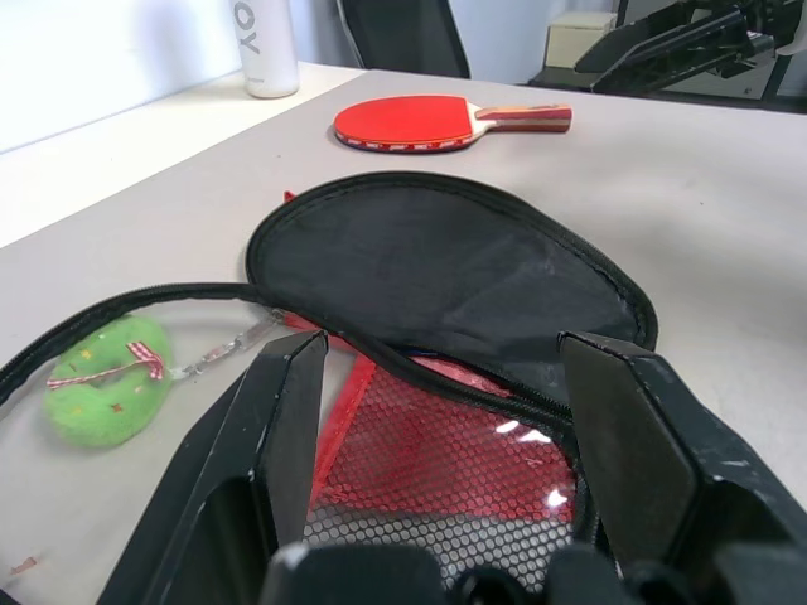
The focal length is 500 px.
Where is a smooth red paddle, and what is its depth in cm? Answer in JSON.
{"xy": [424, 122], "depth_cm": 52.4}
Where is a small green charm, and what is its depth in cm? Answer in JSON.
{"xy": [110, 383], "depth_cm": 23.5}
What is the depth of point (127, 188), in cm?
43.7
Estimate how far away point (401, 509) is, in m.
0.19
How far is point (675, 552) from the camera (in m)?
0.07
